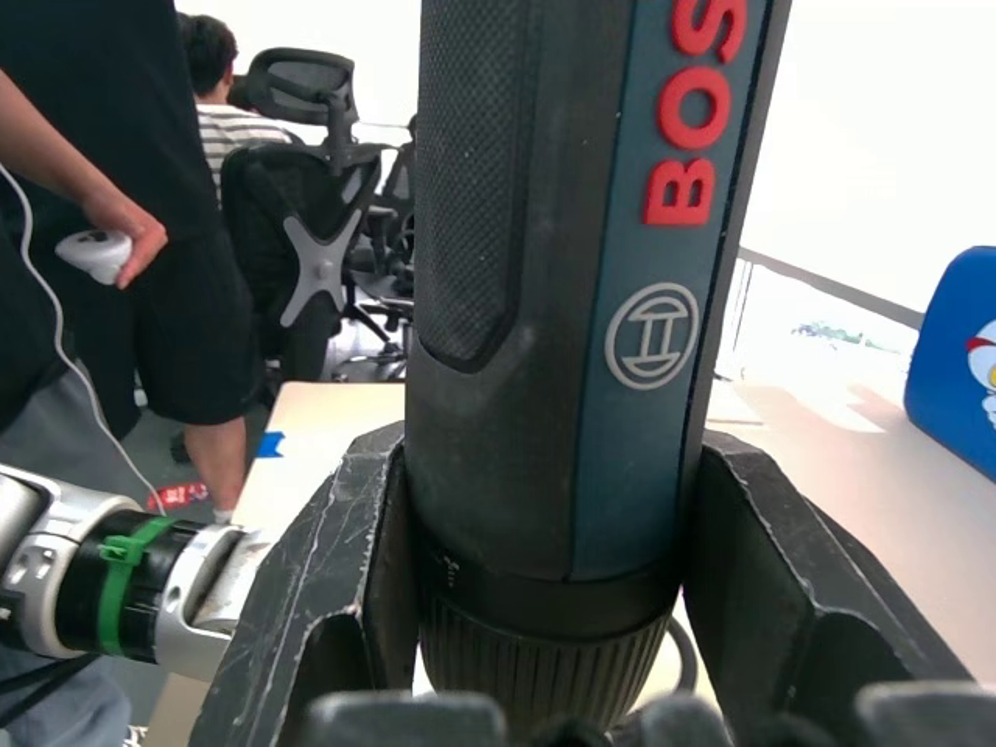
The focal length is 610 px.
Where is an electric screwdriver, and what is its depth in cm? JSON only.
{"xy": [589, 128], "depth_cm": 5.4}
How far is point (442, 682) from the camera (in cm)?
8.7
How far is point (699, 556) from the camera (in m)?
0.08
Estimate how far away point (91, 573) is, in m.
0.23
